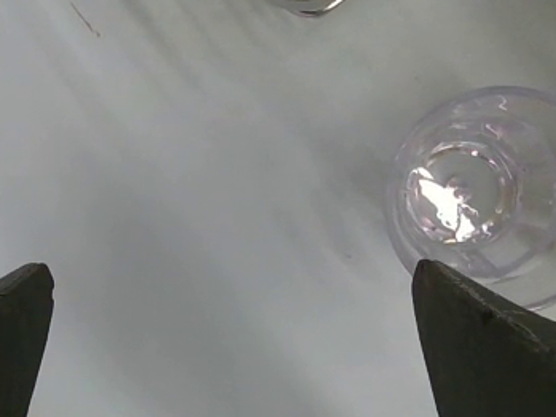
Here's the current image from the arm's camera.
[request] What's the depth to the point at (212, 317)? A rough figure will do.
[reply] The distance from the camera to the point at (212, 317) is 33 cm.
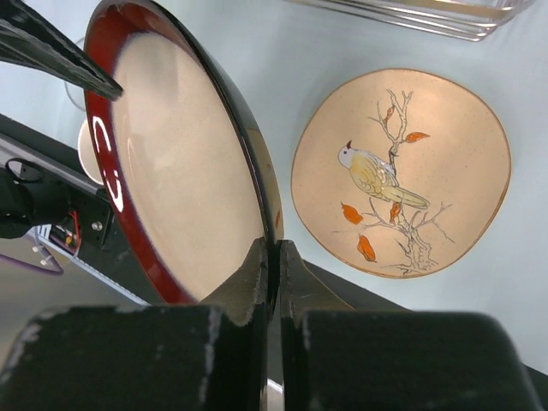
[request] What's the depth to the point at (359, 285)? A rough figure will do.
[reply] The distance from the camera to the point at (359, 285) is 38 cm.
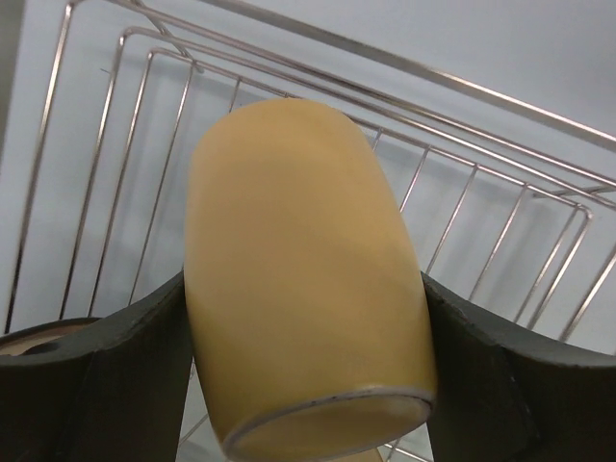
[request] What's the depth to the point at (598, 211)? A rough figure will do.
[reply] The distance from the camera to the point at (598, 211) is 23 cm.
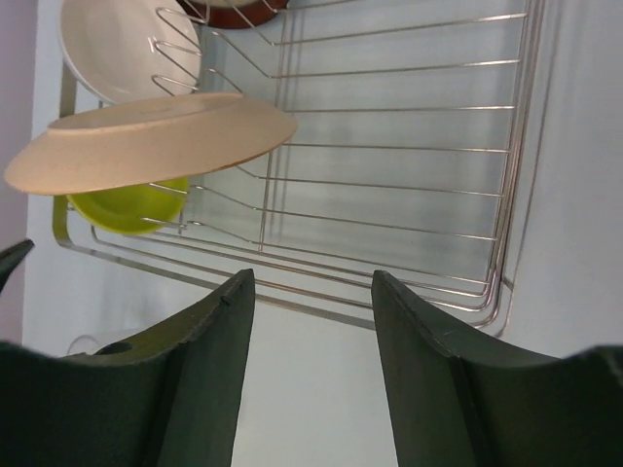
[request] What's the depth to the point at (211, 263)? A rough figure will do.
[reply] The distance from the camera to the point at (211, 263) is 41 cm.
